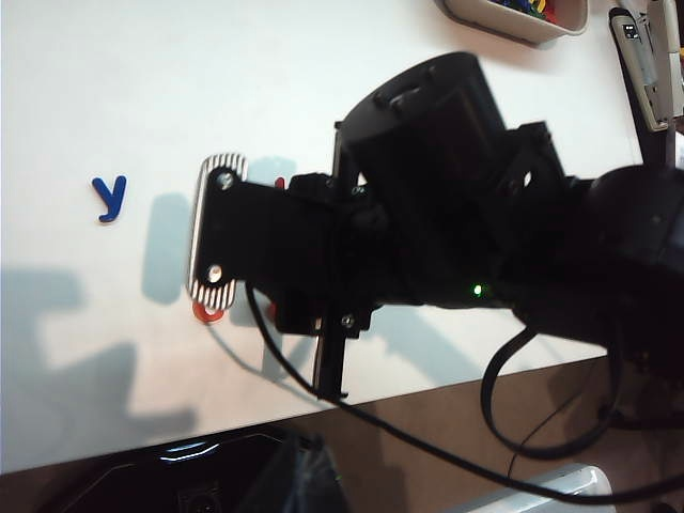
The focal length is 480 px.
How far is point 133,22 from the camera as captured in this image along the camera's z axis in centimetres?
38.2

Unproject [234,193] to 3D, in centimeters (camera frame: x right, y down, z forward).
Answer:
(-5.6, -3.1, 23.4)

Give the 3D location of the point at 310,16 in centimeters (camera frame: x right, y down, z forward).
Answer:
(-3.8, -22.4, 45.2)

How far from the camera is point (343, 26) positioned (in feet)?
1.528

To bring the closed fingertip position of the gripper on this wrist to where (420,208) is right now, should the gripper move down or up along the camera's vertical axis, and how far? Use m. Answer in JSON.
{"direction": "up", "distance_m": 0.057}

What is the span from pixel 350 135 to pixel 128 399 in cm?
25.5

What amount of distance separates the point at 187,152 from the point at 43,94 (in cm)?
10.3

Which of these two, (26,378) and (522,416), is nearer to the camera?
(26,378)

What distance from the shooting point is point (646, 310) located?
161 millimetres

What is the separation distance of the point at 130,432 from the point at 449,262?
0.851 feet

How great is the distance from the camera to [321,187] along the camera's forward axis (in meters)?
0.280

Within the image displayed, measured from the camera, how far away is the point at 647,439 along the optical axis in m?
1.668

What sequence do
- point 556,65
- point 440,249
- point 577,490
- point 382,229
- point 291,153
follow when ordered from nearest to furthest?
point 440,249, point 382,229, point 291,153, point 577,490, point 556,65

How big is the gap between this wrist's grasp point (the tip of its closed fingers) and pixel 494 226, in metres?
0.122

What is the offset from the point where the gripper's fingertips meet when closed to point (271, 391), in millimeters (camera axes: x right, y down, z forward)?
(-52, 66, 284)

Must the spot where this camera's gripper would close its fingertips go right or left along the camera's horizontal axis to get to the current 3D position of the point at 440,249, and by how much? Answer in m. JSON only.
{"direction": "right", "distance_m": 0.047}

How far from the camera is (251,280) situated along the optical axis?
0.780ft

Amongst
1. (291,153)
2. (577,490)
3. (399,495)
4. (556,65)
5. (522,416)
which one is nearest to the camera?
(291,153)

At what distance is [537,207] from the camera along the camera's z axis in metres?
0.188

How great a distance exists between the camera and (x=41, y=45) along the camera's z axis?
13.83 inches

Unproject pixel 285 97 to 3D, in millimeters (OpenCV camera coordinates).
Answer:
(-57, -141, 427)

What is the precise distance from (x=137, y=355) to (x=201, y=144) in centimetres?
16.8

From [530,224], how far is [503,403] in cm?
137.8

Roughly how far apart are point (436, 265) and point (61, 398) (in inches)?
10.54

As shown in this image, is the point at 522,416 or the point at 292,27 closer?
the point at 292,27

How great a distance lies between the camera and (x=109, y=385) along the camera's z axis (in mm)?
334
